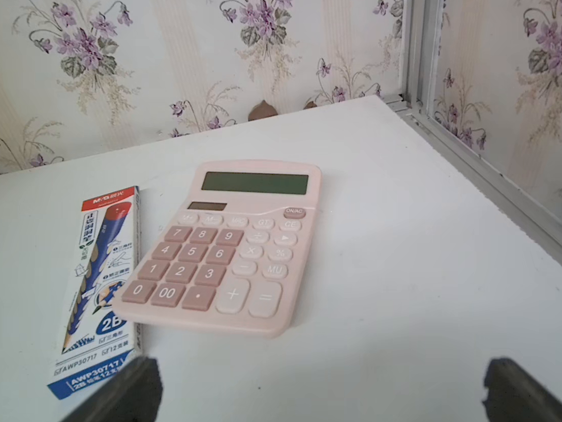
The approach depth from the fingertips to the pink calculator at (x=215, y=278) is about 113 mm.
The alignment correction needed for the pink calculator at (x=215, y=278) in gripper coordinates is 68 mm to the left and 68 mm down.
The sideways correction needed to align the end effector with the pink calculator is 68 mm to the left.
